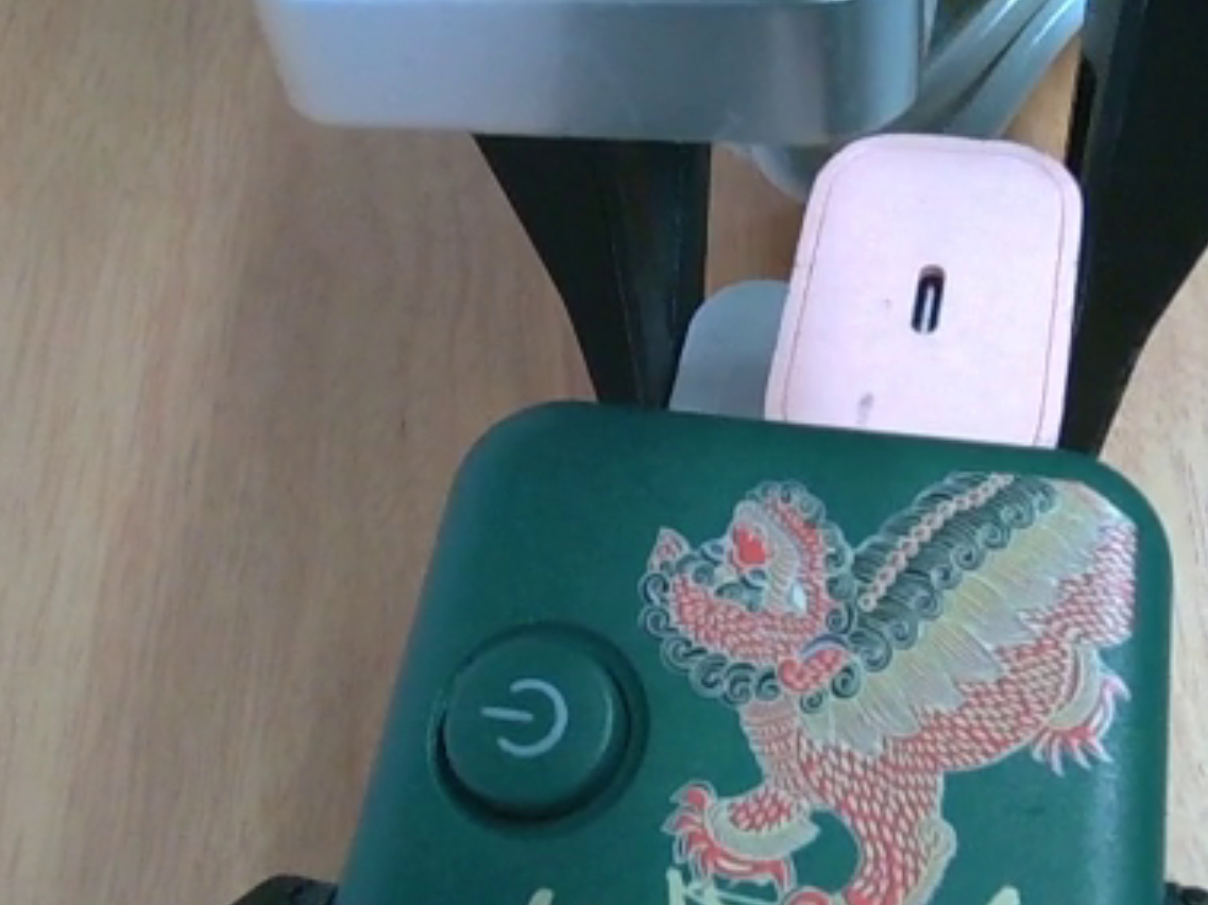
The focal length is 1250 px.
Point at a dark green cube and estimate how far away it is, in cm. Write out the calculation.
Pixel: (750, 903)
Endpoints: (371, 795), (1161, 874)
Apparent span = √((1161 - 371)² + (874 - 795)²) = 794 px
Actual span ≈ 5.4 cm
Depth = focal length × actual span / apparent span = 1250 × 5.4 / 794 = 8.5 cm
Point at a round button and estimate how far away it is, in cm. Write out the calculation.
Pixel: (537, 705)
Endpoints: (533, 629), (533, 817)
Apparent span = 817 - 629 = 188 px
Actual span ≈ 1.3 cm
Depth = focal length × actual span / apparent span = 1250 × 1.3 / 188 = 8.6 cm
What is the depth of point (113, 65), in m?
0.249
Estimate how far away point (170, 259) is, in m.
0.228
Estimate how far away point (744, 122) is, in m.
0.075
